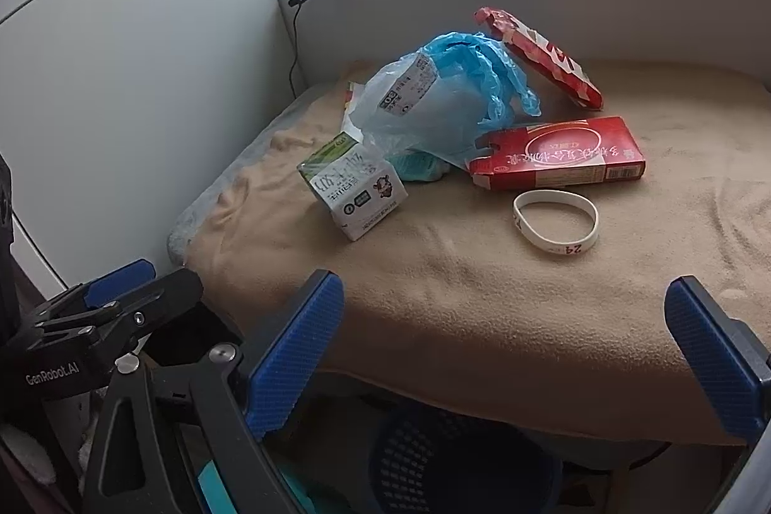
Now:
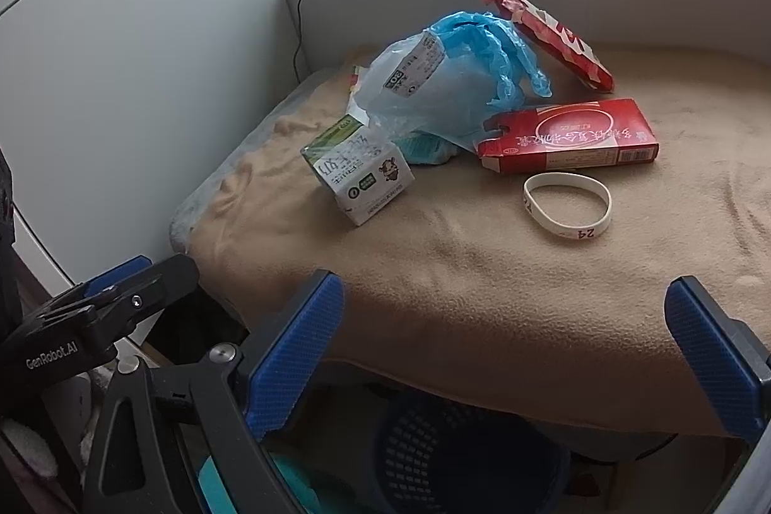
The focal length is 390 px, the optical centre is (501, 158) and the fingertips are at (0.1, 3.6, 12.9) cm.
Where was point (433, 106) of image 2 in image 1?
[426, 125]
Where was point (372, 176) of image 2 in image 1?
[367, 193]
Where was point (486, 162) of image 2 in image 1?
[477, 180]
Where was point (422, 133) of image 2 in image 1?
[415, 151]
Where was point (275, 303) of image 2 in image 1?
[274, 310]
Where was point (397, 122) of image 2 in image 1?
[391, 140]
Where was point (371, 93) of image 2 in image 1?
[367, 113]
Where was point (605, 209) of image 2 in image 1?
[592, 225]
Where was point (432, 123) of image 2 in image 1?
[425, 142]
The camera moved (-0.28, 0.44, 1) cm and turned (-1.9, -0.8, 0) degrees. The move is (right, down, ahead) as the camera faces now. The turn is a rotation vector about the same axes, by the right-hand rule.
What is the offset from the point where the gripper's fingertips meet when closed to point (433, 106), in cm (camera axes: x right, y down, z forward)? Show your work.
Same point in image 1: (426, 125)
Lens distortion: small
Without the rotation = (426, 125) rotated by (1.9, 0.8, 0) degrees = (431, 112)
Parallax in y = 112 - 106 = 6 px, too small to triangulate
Estimated depth: about 33.8 cm
Right of the camera = (x - centre x) * depth / focal length = (433 - 501) * 33.8 / 390 = -5.9 cm
Down from the camera = (y - centre y) * depth / focal length = (106 - 158) * 33.8 / 390 = -4.5 cm
Offset = (right, down, depth) - fingertips = (-5.9, -4.5, 33.8) - (0.1, 3.6, 12.9) = (-6.0, -8.1, 20.9) cm
Between the fingers? no
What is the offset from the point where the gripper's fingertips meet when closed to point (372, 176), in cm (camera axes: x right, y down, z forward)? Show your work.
Same point in image 1: (367, 193)
Lens distortion: small
Without the rotation = (367, 193) rotated by (1.9, 0.8, 0) degrees = (373, 180)
Parallax in y = 180 - 176 = 4 px, too small to triangulate
Estimated depth: about 29.6 cm
Right of the camera: about -10.2 cm
Down from the camera: about 1.4 cm
Offset = (right, down, depth) - fingertips = (-10.2, 1.4, 29.6) - (0.1, 3.6, 12.9) = (-10.3, -2.2, 16.7) cm
Between the fingers? no
